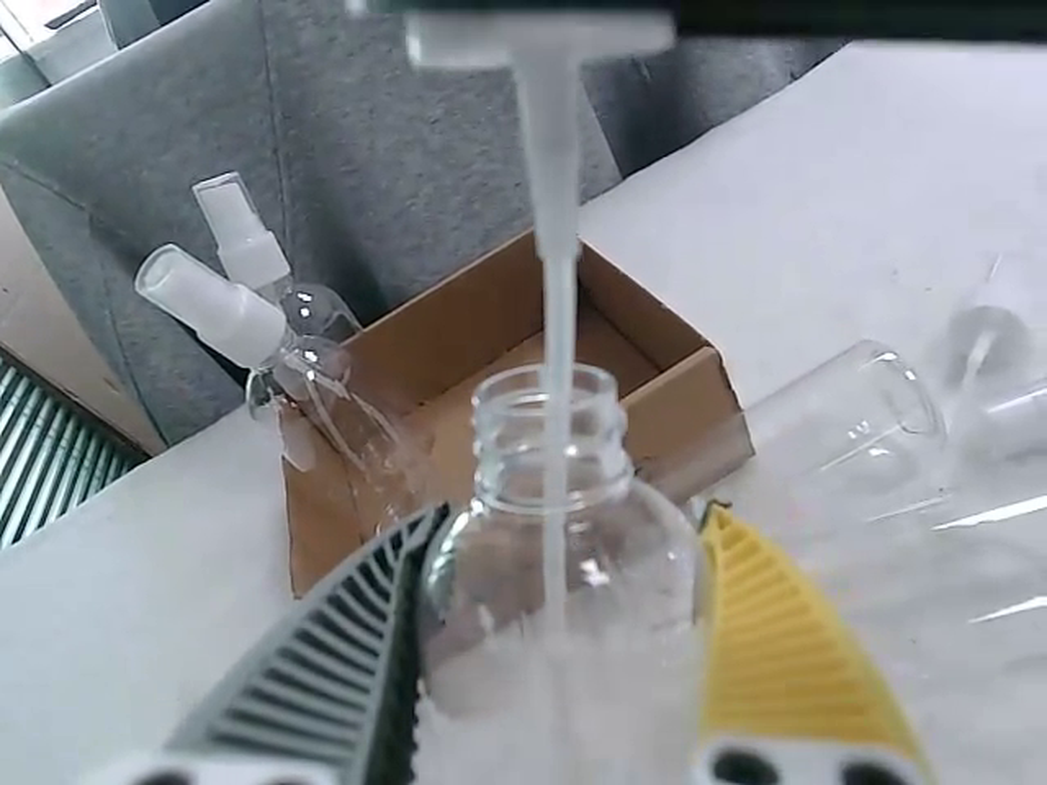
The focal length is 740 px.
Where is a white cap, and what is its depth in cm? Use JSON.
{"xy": [241, 326], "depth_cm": 23.9}
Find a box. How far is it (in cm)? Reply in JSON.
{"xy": [475, 327], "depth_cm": 36.5}
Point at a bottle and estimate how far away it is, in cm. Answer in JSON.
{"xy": [252, 257], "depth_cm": 28.0}
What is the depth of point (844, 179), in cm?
36.0
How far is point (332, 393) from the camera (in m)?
0.269
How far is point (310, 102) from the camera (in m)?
0.409
